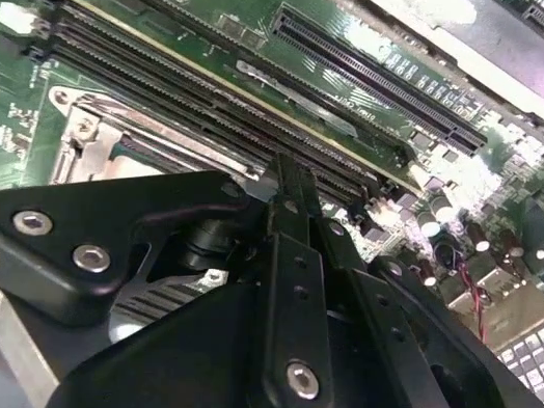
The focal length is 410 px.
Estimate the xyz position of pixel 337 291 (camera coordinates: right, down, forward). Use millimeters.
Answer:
(16, 22, 104)

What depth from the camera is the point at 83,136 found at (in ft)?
0.538

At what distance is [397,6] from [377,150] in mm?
93

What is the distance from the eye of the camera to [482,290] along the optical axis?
0.194 metres

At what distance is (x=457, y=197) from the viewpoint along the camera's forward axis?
182 millimetres

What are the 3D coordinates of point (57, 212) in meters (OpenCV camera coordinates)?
(-0.040, 0.002, 0.075)

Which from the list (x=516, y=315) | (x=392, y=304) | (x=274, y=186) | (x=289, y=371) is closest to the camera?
(x=289, y=371)

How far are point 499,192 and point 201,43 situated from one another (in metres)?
0.139

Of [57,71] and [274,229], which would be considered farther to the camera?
[57,71]

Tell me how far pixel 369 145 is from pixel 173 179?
0.088 m

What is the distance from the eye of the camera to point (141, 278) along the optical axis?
0.095 metres

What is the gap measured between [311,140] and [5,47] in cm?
11.3

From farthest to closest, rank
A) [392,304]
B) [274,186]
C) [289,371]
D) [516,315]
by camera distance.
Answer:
1. [516,315]
2. [274,186]
3. [392,304]
4. [289,371]

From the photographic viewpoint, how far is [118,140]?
0.539ft

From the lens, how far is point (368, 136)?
16.3 cm

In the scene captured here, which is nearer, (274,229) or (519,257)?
(274,229)

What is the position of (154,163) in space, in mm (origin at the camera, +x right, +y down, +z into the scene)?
(-49, -17, 170)

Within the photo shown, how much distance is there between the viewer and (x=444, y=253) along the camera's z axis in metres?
0.188

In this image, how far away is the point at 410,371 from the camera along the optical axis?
0.247 feet

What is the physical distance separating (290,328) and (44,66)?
0.142 meters

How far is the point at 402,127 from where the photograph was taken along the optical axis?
0.537ft

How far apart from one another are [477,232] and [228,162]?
115 millimetres
